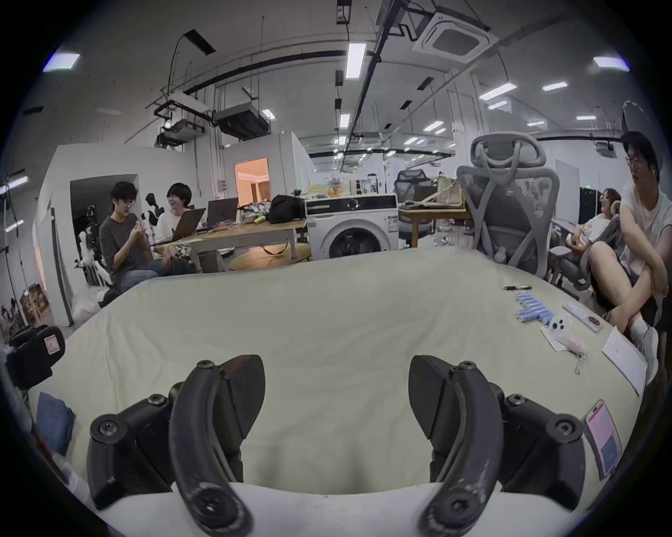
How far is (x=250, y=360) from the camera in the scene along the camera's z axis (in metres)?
0.10

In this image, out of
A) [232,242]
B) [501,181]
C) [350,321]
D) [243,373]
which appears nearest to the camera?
[243,373]

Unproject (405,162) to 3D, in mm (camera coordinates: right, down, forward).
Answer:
(2867, -4425, 7174)

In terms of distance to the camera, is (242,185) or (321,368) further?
(242,185)

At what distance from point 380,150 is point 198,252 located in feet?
26.16

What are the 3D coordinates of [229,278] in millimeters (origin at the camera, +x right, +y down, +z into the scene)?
(-486, 46, 826)

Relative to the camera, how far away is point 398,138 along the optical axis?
690.0 centimetres

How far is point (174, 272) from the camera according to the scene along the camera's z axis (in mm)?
1247

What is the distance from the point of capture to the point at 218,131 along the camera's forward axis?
4.55m

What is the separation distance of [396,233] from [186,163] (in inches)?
249.29

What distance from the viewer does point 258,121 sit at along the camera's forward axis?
4.18 metres

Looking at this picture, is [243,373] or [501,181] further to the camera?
[501,181]

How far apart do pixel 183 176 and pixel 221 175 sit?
1216 millimetres

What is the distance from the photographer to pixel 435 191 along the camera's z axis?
140.6 centimetres

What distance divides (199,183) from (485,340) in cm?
674.5

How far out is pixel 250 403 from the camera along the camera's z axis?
0.09 meters

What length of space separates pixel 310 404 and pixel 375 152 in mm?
8549

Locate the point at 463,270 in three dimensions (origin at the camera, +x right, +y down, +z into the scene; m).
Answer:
(0.475, 0.007, 0.644)

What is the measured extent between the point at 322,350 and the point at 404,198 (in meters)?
2.30

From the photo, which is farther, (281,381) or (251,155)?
(251,155)

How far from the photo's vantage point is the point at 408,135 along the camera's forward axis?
672.2cm

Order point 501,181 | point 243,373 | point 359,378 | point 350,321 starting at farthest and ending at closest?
point 501,181 > point 350,321 > point 359,378 > point 243,373

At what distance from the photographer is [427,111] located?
5408mm
